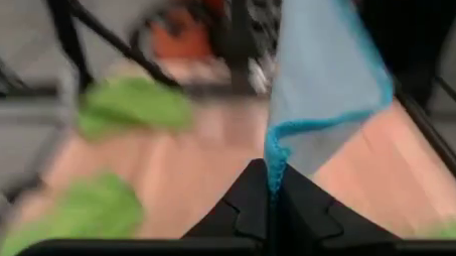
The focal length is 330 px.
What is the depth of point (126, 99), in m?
0.668
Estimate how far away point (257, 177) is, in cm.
8.8
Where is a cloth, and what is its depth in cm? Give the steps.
Pixel: (129, 102)
Opposite edges: (80, 112), (187, 99)
Size in the image = sqrt((187 - 80)**2 + (112 - 99)**2) = 108 px
Physical size ~ 21.7 cm
Depth = focal length * physical size / size in the image = 330 * 21.7 / 108 = 66.3 cm
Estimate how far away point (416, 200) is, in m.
0.514
